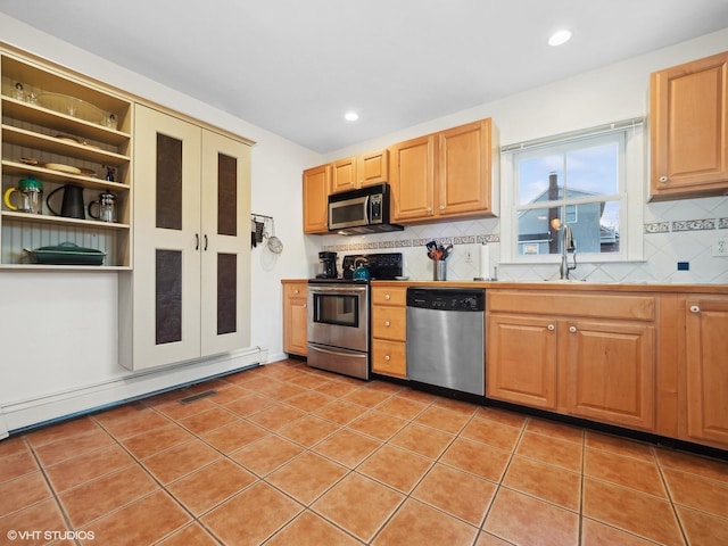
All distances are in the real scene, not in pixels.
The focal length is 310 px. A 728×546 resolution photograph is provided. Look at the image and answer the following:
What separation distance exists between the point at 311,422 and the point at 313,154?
3.17 metres

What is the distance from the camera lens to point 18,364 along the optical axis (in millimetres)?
1931

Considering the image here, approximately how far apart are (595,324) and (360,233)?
244 centimetres

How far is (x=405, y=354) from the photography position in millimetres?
2623

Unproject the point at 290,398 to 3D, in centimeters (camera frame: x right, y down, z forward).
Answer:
(-57, 97, 243)

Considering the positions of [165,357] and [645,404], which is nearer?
[645,404]

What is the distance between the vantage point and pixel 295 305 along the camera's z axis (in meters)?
3.45

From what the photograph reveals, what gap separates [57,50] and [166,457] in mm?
2667

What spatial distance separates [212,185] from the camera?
2.58 m

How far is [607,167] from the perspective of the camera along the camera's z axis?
2.41m

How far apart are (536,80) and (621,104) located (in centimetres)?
63

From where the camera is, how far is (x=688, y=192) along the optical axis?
6.31 ft

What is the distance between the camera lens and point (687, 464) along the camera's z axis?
1573 mm

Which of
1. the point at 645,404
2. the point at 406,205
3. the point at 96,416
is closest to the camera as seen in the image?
the point at 645,404

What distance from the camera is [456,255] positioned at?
2994 mm

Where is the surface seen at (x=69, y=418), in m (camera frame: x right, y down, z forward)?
(-1.96, 0.97, 2.09)

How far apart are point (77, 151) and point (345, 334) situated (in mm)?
2361

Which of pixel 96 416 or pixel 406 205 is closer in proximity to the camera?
pixel 96 416

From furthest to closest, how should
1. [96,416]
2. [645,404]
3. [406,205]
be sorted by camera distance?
[406,205] > [96,416] > [645,404]

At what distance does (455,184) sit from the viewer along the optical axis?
2.72 m

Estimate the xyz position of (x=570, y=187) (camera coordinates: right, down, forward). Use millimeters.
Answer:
(1692, -704, 2568)

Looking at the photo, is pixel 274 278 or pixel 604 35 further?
pixel 274 278

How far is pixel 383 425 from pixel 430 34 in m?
2.54
